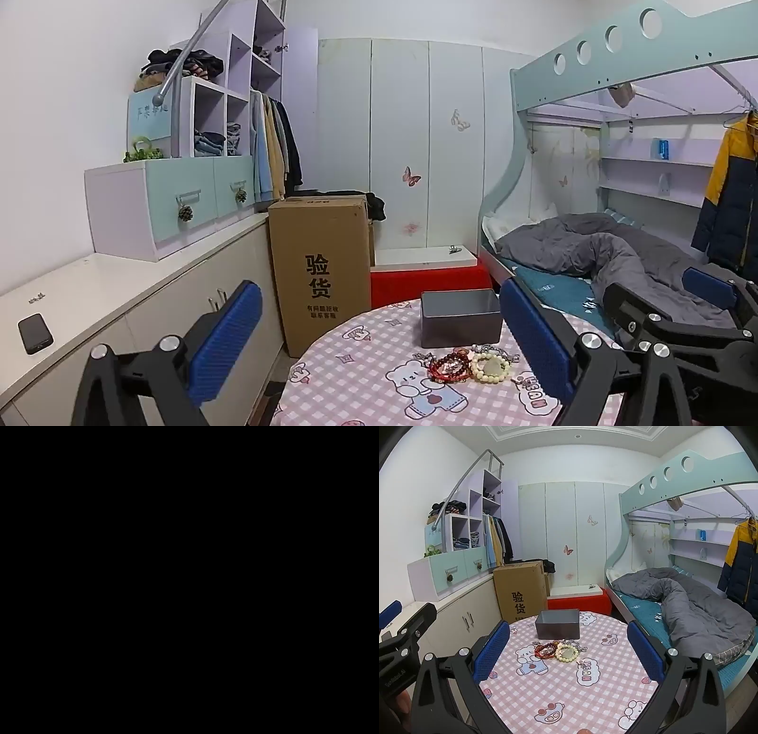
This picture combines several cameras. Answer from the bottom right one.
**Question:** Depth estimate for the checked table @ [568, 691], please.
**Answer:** Approx. 0.9 ft.

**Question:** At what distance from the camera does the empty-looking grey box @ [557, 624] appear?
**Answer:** Approx. 1.5 ft.

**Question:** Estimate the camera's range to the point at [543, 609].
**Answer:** Approx. 4.5 ft.

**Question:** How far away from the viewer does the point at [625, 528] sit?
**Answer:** Approx. 6.0 ft.

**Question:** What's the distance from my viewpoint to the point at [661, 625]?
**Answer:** Approx. 2.8 ft.

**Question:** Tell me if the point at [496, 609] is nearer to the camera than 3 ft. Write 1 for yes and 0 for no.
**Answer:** 0

